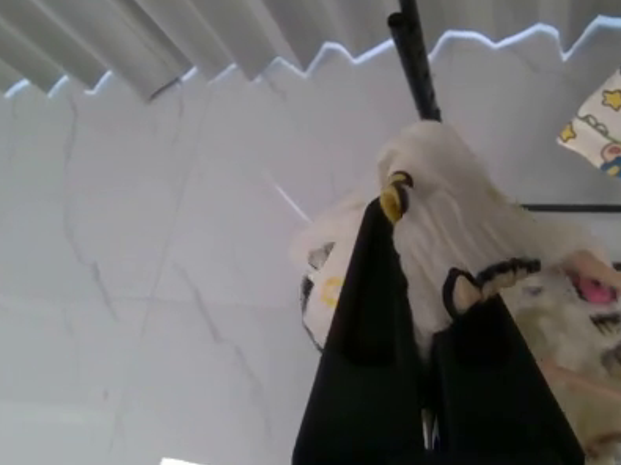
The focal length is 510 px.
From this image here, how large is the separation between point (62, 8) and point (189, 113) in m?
0.44

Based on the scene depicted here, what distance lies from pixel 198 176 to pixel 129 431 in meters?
0.71

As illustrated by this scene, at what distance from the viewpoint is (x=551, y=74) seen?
4.195ft

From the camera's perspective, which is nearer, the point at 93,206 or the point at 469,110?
the point at 469,110

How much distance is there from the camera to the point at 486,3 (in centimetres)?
128.2

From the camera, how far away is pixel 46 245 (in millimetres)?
1672

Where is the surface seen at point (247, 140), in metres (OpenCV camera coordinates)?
(-0.181, -0.274, 1.540)

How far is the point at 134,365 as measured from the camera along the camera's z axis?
1406 mm

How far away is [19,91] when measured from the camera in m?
1.97

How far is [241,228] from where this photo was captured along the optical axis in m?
1.44

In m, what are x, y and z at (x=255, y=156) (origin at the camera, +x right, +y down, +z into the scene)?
(-0.154, -0.223, 1.511)

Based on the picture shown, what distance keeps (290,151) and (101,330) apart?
0.73 metres

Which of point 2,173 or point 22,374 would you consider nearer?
point 22,374

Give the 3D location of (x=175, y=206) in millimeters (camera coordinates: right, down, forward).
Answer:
(-391, -77, 1548)

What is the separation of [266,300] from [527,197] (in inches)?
27.69

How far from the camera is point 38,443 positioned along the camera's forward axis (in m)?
1.41

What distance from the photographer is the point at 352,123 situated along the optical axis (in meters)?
1.44

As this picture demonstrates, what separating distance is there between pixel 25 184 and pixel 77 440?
2.917 ft

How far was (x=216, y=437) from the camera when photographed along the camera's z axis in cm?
125.0

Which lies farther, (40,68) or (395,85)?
(40,68)

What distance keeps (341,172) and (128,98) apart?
0.84 metres
